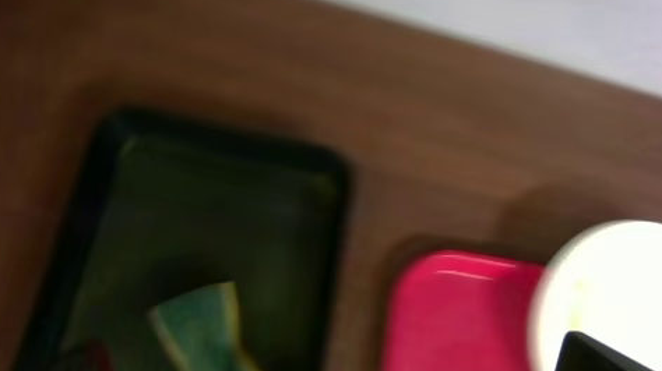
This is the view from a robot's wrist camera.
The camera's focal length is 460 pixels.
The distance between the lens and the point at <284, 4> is 421mm.
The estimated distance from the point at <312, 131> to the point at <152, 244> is 156mm.
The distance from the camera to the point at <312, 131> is 388mm.
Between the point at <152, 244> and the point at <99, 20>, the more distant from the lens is the point at <99, 20>.
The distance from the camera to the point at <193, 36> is 399mm.
